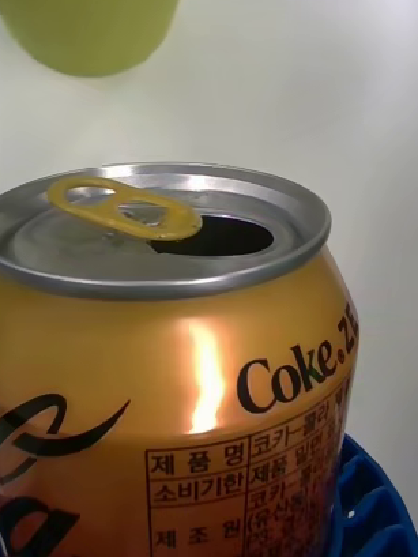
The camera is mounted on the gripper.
The photo places the spot at (258, 40) at a depth of 503 mm.
As far as I can tell, the spot at (394, 326) is 491 mm from the camera.
From the lens, the spot at (174, 61) is about 486 mm away.
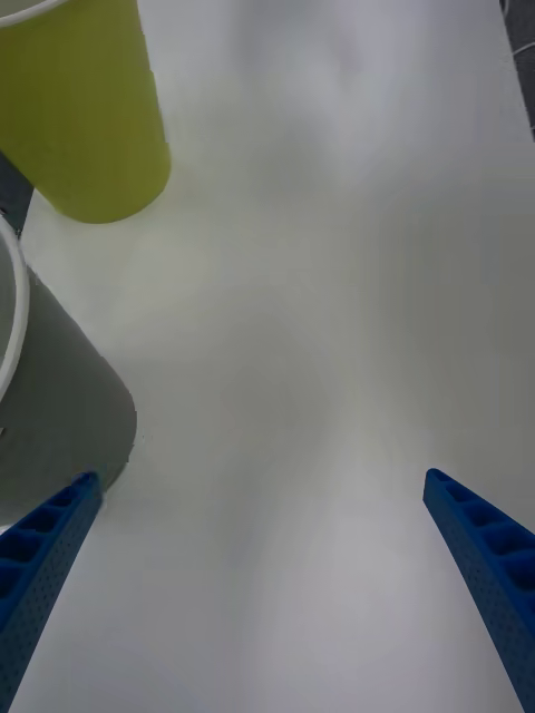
The photo places the gray bin at (57, 412) at a depth of 264 mm.
As far as I can tell, the green bin at (90, 113) is 382 mm from the camera.
From the lens, the spot at (201, 375) is about 441 mm away.
